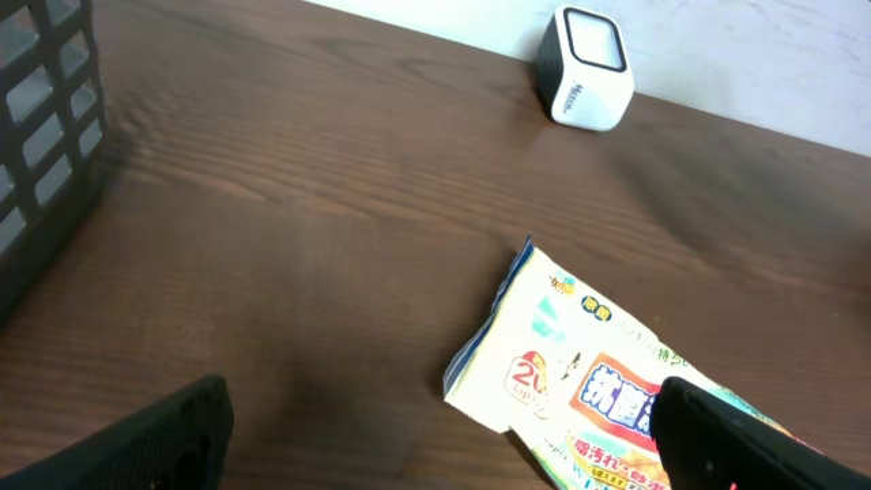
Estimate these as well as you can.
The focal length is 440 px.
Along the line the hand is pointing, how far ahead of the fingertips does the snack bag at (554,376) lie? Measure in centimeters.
10.5

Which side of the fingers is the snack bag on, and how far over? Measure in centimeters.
6.1 to the right

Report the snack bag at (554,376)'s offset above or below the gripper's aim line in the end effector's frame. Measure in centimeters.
8.9 down

